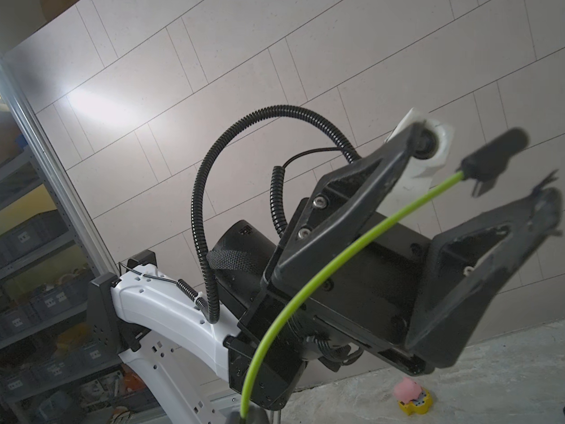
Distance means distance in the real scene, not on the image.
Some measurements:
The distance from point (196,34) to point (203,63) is 2.0 inches.
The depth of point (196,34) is 25.4 inches.
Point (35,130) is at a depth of 27.3 inches.
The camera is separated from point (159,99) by 26.4 inches.
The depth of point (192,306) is 12.6 inches.
